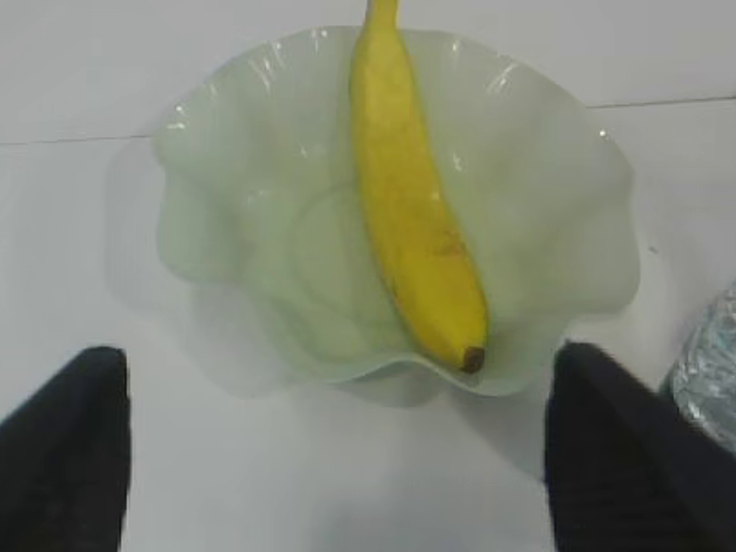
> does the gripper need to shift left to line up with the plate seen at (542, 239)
nope
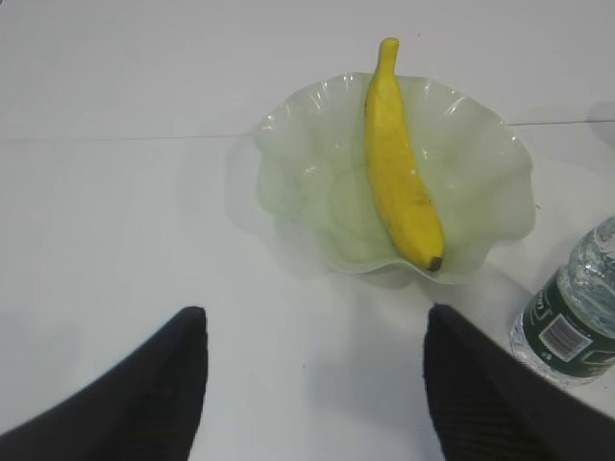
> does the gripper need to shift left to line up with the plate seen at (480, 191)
nope
